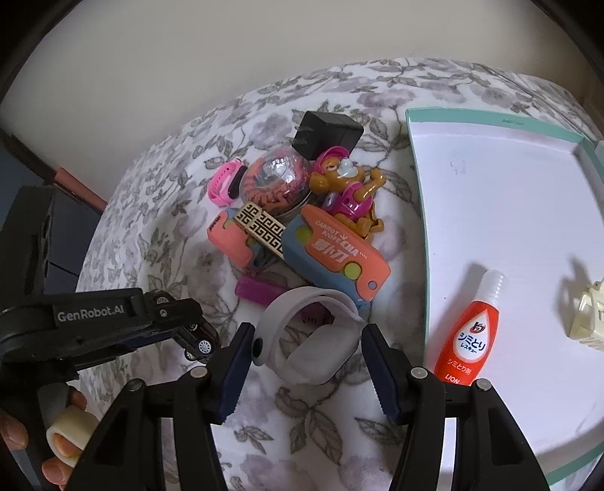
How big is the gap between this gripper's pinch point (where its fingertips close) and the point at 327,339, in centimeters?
1.3

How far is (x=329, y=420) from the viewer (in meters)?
0.128

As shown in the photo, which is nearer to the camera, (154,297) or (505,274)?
(505,274)

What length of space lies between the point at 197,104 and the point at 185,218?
0.375 meters

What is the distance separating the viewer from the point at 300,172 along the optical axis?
18.2 cm

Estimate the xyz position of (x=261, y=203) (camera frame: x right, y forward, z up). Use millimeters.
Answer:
(-38, 191, 54)

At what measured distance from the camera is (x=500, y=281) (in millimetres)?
99

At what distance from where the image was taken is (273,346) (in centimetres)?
9.9

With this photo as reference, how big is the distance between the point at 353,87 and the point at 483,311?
0.306 m

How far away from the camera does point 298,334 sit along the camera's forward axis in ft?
0.522

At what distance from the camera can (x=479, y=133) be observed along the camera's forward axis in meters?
0.146

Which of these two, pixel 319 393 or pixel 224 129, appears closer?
pixel 319 393

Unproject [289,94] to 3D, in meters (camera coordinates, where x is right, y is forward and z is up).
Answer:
(-0.027, 0.300, 0.276)

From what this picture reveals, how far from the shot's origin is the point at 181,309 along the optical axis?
0.141 m

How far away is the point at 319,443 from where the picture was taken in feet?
0.404

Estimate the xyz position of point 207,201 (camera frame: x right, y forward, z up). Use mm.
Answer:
(-122, 262, 79)

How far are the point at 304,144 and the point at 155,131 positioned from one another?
0.651m

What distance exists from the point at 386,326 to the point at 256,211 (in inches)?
4.81

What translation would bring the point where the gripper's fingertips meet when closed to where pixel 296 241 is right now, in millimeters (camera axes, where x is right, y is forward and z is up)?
(-7, 12, 51)

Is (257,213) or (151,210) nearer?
(257,213)

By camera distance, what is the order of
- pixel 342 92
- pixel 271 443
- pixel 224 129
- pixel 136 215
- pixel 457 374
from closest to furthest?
1. pixel 457 374
2. pixel 271 443
3. pixel 342 92
4. pixel 224 129
5. pixel 136 215

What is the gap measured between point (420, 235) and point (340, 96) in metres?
0.224

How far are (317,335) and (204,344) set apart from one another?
0.282 ft

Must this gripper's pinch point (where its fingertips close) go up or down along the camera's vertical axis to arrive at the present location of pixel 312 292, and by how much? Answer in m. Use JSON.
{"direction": "up", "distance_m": 0.024}

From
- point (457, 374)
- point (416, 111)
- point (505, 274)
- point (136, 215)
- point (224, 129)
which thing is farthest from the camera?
point (136, 215)

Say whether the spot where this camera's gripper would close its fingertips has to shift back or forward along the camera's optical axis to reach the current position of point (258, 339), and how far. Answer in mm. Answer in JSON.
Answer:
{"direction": "back", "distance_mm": 26}

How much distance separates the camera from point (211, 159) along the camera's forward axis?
30.4cm
